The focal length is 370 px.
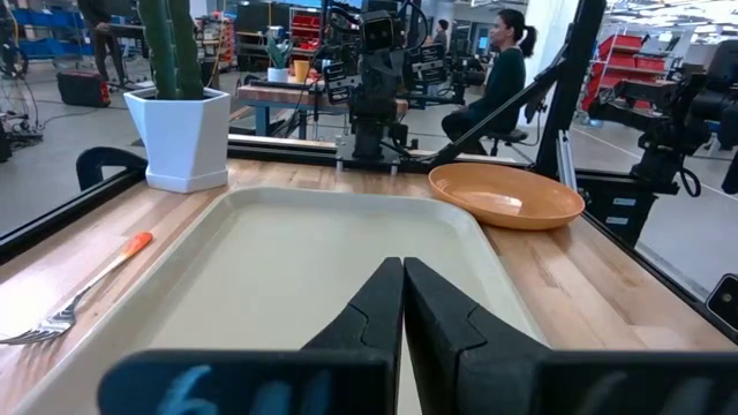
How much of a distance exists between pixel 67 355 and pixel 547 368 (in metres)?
0.344

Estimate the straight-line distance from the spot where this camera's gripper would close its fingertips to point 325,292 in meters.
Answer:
0.283

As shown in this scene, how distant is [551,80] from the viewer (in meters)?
0.703

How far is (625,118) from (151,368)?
0.968m

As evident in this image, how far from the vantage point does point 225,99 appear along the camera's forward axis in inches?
22.49

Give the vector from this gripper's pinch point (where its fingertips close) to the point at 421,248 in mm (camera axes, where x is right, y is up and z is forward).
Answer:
(53, -29, 370)

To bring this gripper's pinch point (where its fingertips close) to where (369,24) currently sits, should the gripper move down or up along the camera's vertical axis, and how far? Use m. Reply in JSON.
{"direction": "up", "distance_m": 0.293}

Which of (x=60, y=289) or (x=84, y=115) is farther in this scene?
(x=84, y=115)

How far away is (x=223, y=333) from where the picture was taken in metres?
0.318

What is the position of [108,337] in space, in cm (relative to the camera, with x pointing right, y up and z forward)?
(-21.0, -10.1, 29.5)

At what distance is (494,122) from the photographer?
730 millimetres

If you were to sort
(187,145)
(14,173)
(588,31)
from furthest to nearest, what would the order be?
(14,173) > (588,31) > (187,145)

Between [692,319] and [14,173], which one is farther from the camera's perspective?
[14,173]

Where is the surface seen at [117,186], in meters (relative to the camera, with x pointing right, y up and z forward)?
(-0.382, 0.037, 0.555)

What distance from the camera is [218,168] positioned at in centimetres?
60.5

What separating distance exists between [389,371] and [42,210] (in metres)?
2.917

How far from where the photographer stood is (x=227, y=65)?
421.1cm

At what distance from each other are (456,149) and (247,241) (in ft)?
1.502

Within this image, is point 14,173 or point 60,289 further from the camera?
point 14,173

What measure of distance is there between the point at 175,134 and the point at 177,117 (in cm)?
2.7

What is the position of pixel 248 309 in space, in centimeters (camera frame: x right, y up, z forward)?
(-11.5, -9.2, 34.7)

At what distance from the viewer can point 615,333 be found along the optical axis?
359 mm

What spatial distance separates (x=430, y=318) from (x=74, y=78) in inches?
214.96

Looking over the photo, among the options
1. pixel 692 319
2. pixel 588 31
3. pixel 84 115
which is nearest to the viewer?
pixel 692 319

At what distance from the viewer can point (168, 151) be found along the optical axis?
0.550 meters

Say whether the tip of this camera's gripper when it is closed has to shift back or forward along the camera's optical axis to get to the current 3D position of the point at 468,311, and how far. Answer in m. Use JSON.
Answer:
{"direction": "back", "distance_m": 0.038}

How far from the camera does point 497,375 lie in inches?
1.84
